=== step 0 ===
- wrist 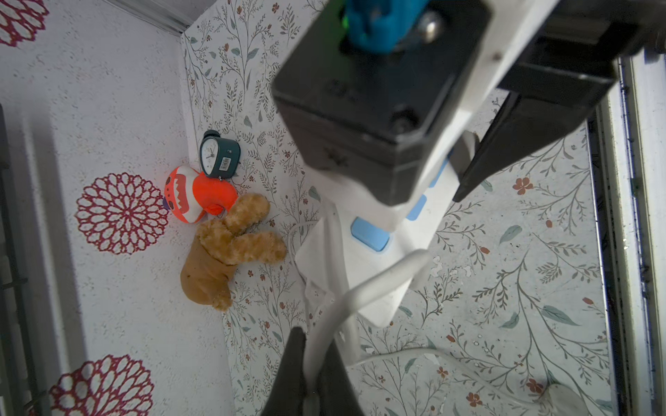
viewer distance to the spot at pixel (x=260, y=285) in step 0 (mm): 564
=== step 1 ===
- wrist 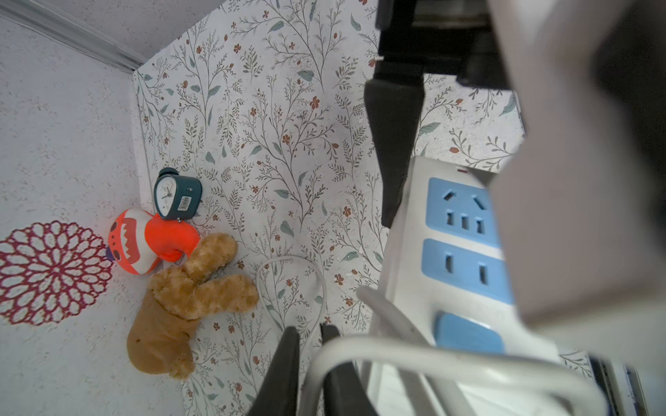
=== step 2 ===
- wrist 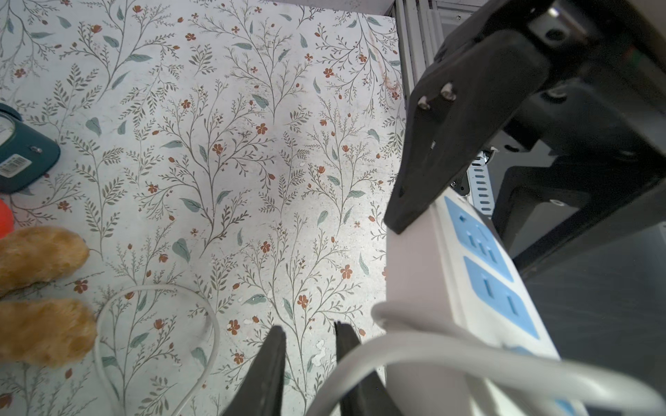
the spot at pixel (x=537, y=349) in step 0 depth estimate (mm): 293
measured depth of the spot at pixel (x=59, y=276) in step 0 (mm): 414
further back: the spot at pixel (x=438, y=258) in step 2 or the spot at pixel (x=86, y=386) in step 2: spot at pixel (x=86, y=386) in step 2
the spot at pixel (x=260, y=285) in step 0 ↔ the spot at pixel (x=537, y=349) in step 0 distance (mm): 495
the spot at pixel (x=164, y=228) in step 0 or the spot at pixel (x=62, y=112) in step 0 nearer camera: spot at pixel (x=62, y=112) in step 0
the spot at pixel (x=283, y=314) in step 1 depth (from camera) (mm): 428
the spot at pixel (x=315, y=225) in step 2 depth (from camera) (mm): 353
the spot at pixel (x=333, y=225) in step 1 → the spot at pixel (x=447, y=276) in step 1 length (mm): 283
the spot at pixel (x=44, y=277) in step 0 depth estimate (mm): 400
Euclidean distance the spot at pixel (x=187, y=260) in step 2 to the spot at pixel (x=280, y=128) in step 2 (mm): 231
